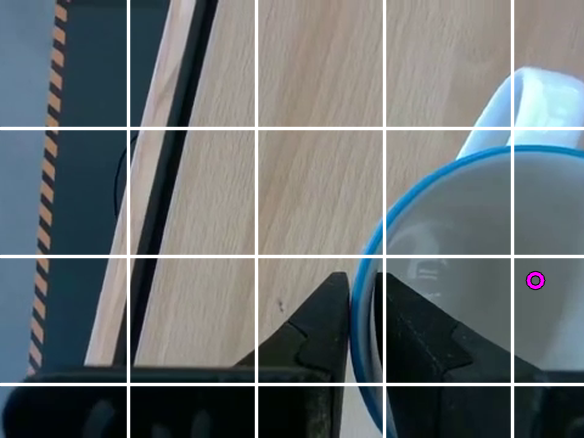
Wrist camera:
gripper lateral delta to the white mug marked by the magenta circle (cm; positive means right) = 5.7
